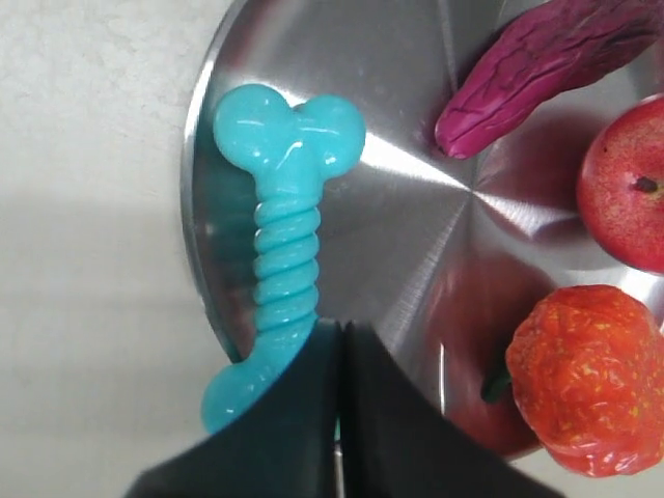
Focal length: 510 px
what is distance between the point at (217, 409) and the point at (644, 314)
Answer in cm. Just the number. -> 18.2
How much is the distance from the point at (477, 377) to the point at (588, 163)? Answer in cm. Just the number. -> 11.5
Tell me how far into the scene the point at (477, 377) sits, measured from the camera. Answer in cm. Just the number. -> 25.8
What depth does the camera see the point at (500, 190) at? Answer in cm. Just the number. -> 25.0
